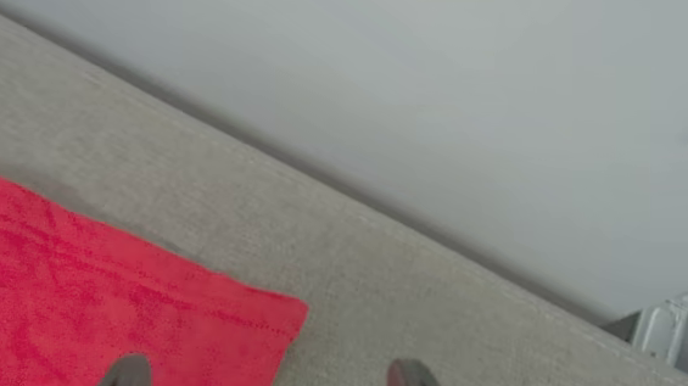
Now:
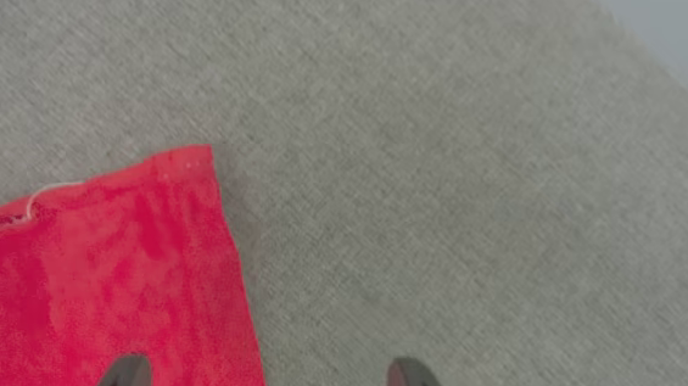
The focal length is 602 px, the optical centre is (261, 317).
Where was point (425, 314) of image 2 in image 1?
out of view
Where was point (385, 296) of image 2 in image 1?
out of view
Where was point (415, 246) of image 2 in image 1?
out of view
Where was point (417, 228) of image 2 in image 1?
out of view
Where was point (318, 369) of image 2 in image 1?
out of view
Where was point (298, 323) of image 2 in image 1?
out of view
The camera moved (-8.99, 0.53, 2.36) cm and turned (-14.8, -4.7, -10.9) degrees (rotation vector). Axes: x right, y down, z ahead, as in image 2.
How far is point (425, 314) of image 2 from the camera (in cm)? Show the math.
In image 1: out of view, so can't triangulate
Depth by eye ≈ 18.7 cm
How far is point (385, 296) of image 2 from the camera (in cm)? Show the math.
In image 1: out of view, so can't triangulate
Depth by eye ≈ 18.8 cm
